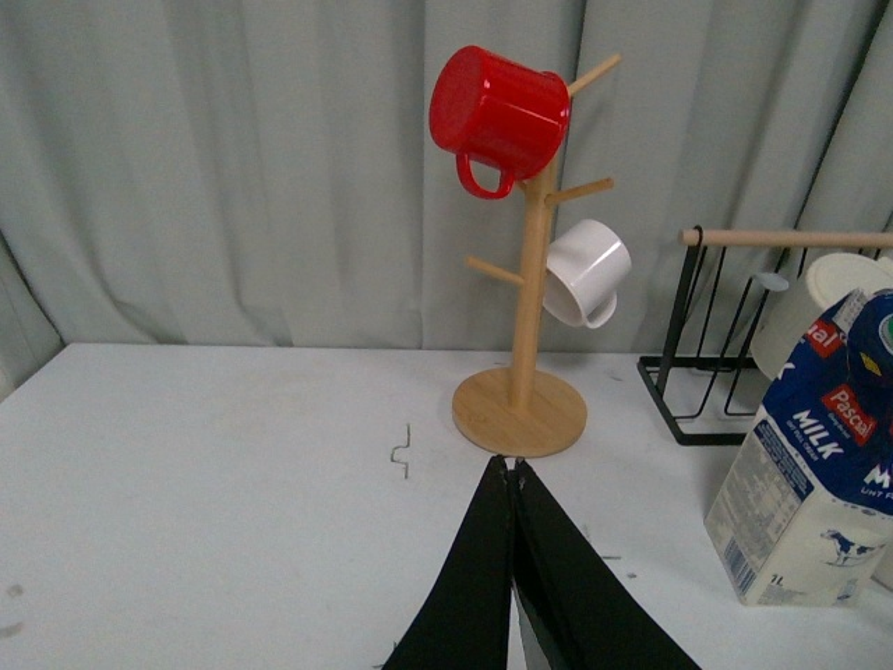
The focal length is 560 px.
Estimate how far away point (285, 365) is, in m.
0.598
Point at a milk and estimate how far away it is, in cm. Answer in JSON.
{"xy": [816, 459], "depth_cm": 31.1}
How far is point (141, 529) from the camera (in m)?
0.408
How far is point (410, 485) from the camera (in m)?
0.452
